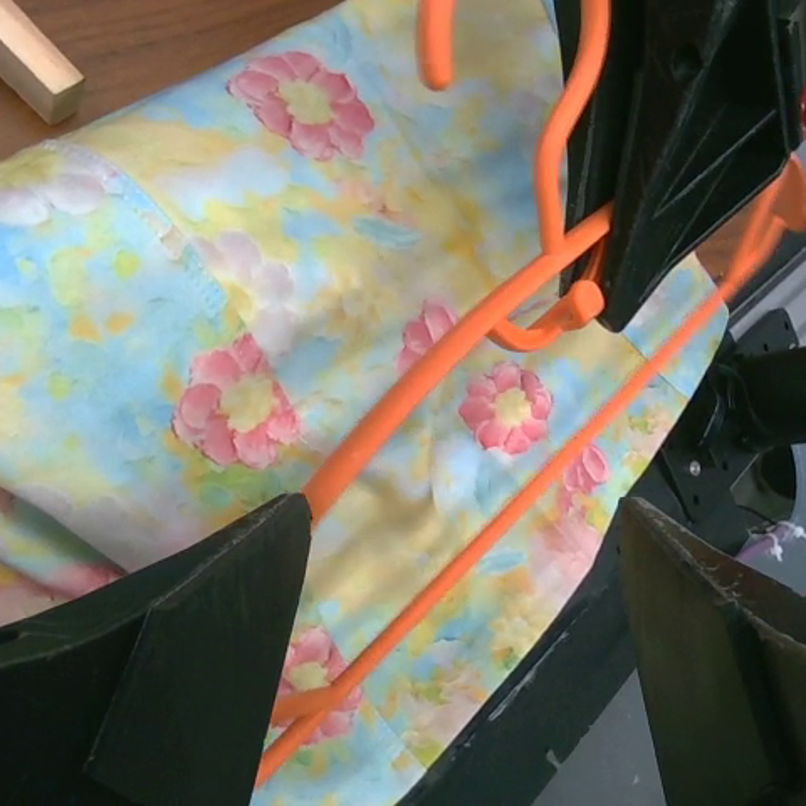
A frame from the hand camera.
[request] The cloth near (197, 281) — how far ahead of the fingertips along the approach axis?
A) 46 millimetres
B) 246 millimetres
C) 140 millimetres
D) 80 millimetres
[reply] D
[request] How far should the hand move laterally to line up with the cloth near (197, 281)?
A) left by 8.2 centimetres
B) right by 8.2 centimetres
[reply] A
